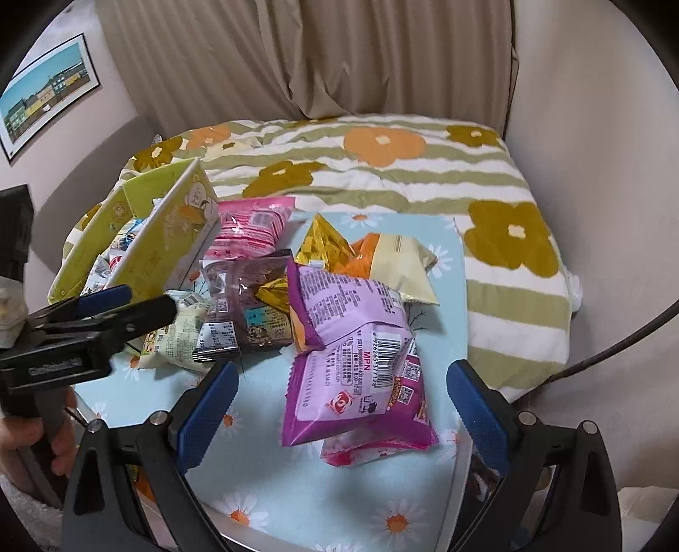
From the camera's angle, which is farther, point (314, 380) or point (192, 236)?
point (192, 236)

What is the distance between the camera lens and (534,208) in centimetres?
52.9

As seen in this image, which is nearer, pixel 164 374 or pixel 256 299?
pixel 256 299

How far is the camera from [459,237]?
1.055ft

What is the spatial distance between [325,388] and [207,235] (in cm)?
38.6

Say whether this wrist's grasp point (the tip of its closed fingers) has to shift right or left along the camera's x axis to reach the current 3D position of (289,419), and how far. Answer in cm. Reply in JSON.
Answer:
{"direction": "left", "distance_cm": 2.5}

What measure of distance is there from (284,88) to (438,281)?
3.894 ft

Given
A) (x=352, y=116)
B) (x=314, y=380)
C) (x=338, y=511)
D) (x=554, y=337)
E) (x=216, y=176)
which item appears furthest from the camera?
(x=352, y=116)

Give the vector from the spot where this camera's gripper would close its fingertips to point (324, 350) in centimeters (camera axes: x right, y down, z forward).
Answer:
(-0.9, -0.5, 0.5)

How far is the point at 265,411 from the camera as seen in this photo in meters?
0.235

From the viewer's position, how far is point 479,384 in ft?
0.282

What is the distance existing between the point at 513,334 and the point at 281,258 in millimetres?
448

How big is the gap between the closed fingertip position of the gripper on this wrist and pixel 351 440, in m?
0.089

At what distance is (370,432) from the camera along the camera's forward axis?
6.58 inches

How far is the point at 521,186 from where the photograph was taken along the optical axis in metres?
0.587

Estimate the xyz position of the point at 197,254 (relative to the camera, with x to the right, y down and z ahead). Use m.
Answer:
(-0.233, -0.059, 0.379)

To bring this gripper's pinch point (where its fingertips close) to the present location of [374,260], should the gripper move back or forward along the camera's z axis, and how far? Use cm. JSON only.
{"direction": "forward", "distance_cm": 10.2}

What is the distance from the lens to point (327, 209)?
672mm

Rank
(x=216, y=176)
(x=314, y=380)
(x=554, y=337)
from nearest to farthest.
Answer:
(x=314, y=380), (x=554, y=337), (x=216, y=176)

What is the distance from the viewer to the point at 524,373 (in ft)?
1.356

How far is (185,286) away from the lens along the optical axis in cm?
34.6

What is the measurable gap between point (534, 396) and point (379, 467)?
2.496 feet

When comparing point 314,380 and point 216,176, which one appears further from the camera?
point 216,176

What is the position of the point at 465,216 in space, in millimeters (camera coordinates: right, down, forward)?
(313, -185, 575)

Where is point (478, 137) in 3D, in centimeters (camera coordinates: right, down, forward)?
(53.0, -58.6, 76.8)

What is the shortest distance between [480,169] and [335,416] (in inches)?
32.32

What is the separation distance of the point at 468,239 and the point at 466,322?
0.363 metres
